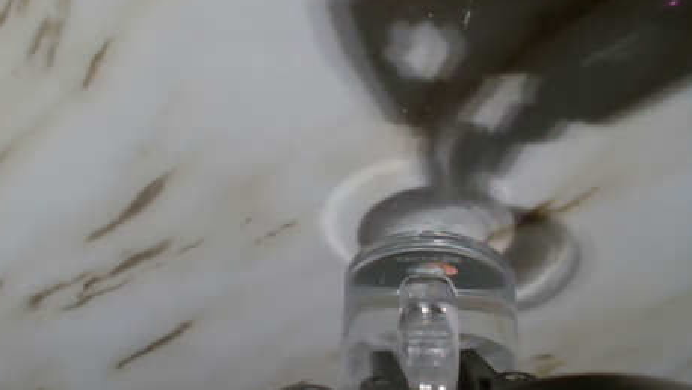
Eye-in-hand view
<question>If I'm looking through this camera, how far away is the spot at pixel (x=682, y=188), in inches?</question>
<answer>11.6 in</answer>
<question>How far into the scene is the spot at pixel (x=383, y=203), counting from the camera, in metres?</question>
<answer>0.308 m</answer>
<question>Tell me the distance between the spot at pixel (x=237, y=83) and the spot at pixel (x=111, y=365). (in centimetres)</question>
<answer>26.0 cm</answer>
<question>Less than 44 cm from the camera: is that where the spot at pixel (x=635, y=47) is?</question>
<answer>yes</answer>
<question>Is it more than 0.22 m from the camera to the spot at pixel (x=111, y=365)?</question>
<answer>yes</answer>
